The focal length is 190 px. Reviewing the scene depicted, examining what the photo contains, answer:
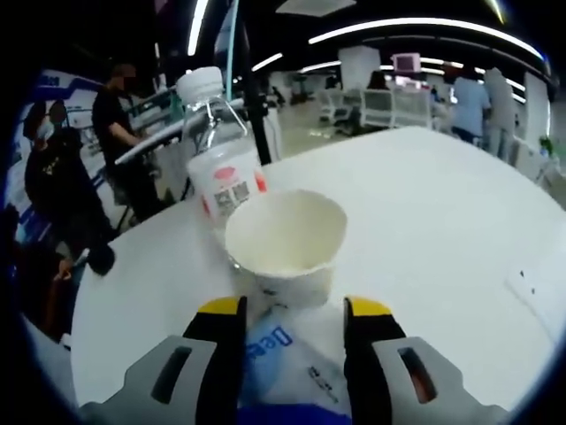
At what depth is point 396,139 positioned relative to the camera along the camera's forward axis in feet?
1.506

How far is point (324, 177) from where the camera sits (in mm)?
313

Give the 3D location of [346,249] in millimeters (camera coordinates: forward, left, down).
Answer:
(186, -55, 33)

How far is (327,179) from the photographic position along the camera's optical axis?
1.006ft

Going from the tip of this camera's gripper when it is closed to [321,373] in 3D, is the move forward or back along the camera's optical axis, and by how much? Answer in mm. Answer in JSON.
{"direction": "back", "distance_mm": 39}

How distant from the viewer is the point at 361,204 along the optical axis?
24.0cm

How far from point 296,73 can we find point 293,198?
5.205 m

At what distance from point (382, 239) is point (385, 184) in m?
0.125

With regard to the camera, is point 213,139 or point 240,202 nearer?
point 213,139

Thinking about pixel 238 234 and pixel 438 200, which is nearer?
pixel 238 234

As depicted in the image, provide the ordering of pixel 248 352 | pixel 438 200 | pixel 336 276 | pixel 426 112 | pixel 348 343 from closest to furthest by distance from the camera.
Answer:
pixel 348 343, pixel 248 352, pixel 336 276, pixel 438 200, pixel 426 112

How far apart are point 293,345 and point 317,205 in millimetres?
97

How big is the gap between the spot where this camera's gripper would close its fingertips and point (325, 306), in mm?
28

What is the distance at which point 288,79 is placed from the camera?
154.00 inches

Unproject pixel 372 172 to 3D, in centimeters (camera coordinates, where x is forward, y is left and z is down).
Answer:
(30.9, -14.4, -7.9)

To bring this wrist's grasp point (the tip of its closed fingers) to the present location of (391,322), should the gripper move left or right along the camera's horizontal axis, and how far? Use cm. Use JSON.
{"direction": "right", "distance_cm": 3.6}

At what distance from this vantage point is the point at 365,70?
10.371 feet

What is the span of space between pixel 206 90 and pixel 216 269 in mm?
170

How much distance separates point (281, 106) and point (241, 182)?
4.976 m

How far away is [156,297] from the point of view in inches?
6.26

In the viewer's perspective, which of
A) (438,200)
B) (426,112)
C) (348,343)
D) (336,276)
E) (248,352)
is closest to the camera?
(348,343)

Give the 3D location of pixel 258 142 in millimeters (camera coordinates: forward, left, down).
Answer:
(500, 95, -208)

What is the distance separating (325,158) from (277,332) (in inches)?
13.83

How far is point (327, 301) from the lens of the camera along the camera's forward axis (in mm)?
144

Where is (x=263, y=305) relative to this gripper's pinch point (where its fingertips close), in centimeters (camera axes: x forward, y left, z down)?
(2.2, 3.7, 2.1)

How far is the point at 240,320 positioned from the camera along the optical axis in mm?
78

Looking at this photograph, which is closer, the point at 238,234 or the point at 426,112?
the point at 238,234
